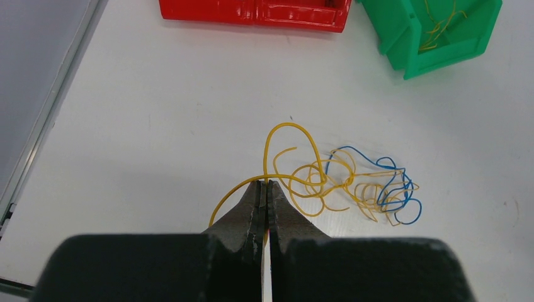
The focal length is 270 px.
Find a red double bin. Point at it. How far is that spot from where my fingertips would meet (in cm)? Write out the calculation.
Where the fingertips would meet: at (267, 189), depth ≈ 14.9 cm
Red double bin: at (319, 15), depth ≈ 35.3 cm
Forward = object depth − fingertip depth = 35.3 − 14.9 = 20.4 cm
Right of the fingertips ≈ 6.7 cm
Down from the fingertips ≈ -20.4 cm
Distance = √(forward² + right² + down²) = √(20.4² + 6.7² + (-20.4)²) = 29.6 cm
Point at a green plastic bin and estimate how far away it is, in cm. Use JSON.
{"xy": [401, 19], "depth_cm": 32.7}
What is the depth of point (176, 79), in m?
0.38
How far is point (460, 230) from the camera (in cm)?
34.5
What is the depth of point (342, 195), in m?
0.35
